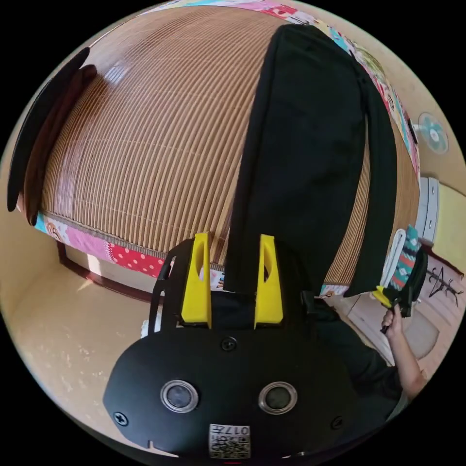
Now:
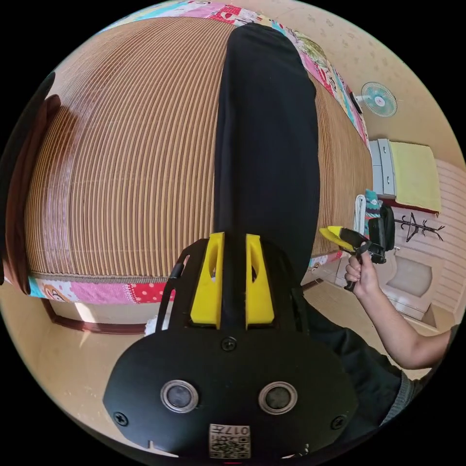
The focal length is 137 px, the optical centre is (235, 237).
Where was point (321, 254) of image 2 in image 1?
[339, 283]
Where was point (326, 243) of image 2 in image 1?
[348, 273]
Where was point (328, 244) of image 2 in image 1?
[350, 275]
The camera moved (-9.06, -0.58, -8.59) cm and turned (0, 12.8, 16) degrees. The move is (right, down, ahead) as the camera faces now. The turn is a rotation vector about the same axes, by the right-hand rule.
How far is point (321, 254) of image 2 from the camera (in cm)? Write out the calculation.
Same point in image 1: (339, 283)
Lens distortion: too large to triangulate
Depth ≈ 57.7 cm
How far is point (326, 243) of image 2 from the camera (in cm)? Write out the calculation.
Same point in image 1: (348, 273)
Lens distortion: too large to triangulate
Depth ≈ 57.6 cm
